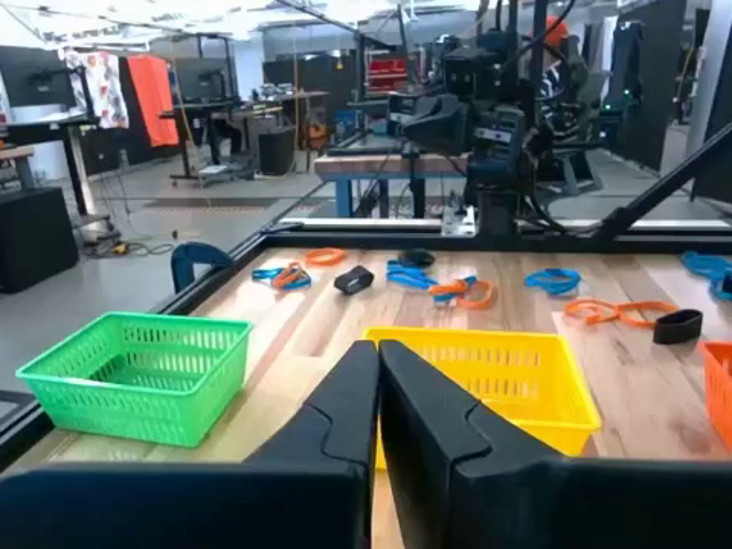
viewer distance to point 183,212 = 176.9 in
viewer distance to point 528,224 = 30.1 in
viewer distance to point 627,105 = 71.6 in
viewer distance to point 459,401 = 3.0 in
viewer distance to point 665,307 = 21.3 in
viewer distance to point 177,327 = 17.2 in
